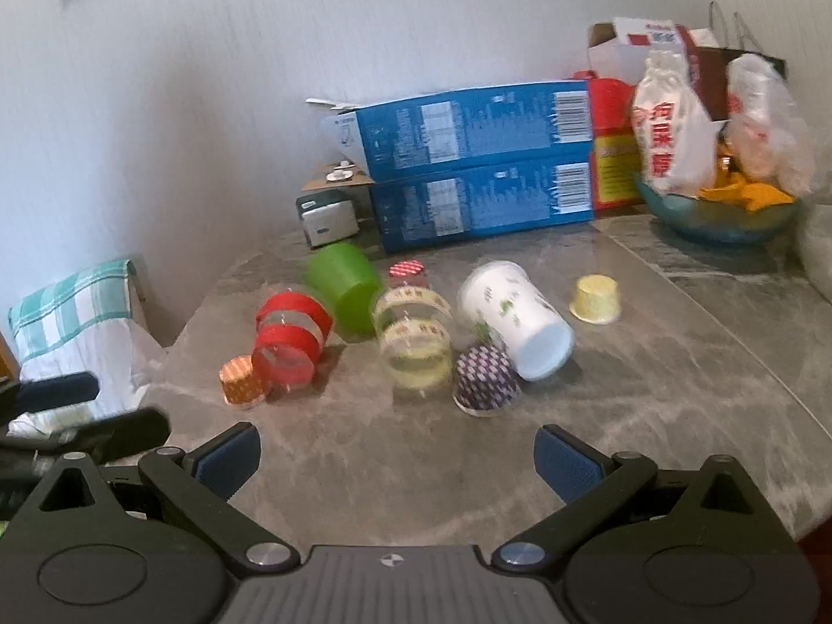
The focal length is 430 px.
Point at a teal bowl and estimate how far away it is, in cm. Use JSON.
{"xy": [694, 219], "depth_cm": 38.3}
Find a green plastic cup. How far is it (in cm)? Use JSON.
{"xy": [343, 276], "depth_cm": 39.9}
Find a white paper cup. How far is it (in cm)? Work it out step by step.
Position in the image: (497, 297)
Opposite edges: (473, 272), (562, 364)
Size in pixels = sqrt((562 - 473)**2 + (364 - 272)**2) = 128 px
Physical size ~ 9.7 cm
Distance from the camera = focal length * physical size / size in pixels = 430 * 9.7 / 128 = 32.6 cm
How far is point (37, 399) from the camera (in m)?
0.173
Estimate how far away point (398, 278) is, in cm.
44.2
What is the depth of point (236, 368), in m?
0.353
